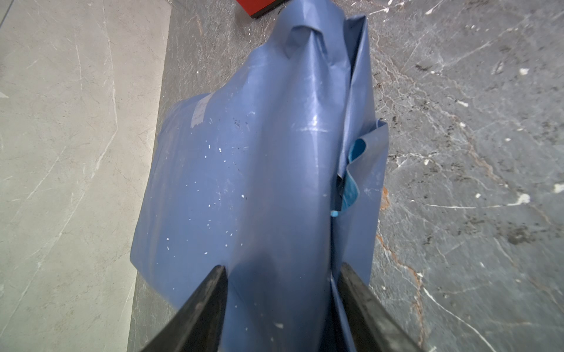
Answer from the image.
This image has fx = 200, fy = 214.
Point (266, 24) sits 24.1 cm from the camera.
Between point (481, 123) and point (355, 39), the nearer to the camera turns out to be point (355, 39).
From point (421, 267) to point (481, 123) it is 8.0 cm.
